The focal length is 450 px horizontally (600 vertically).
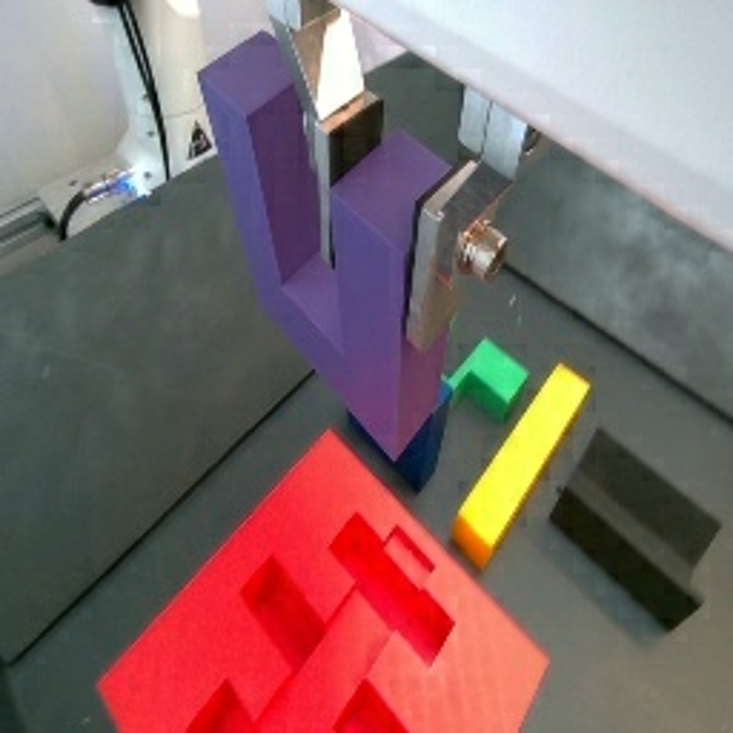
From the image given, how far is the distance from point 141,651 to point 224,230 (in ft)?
0.987

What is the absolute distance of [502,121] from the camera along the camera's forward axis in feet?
0.324

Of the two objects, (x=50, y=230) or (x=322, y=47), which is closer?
(x=322, y=47)

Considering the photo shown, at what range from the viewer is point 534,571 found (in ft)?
1.372

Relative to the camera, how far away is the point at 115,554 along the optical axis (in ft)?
1.335

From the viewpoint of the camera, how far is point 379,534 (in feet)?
1.231

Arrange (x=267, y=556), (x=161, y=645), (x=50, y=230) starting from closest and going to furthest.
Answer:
(x=161, y=645) → (x=267, y=556) → (x=50, y=230)

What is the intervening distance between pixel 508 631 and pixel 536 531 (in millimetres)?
122

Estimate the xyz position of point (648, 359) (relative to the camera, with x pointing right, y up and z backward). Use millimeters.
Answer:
(361, 10, -552)

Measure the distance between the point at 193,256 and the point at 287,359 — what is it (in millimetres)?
130

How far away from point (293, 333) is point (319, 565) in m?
0.192

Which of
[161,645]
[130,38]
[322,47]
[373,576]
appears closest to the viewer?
[322,47]

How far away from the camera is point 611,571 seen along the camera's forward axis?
41.3 centimetres

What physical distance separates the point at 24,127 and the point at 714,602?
0.978 metres

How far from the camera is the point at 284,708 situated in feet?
1.035

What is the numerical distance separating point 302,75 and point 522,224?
0.576m

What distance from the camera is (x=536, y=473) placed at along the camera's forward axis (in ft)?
1.421

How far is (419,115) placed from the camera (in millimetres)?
626

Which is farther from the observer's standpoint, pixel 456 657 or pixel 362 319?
pixel 456 657

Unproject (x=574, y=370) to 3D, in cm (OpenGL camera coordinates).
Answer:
(26.5, -0.1, -54.8)

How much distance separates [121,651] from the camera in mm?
373

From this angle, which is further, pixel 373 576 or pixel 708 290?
pixel 708 290

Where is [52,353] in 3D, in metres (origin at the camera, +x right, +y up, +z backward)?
(-0.262, 0.010, -0.382)
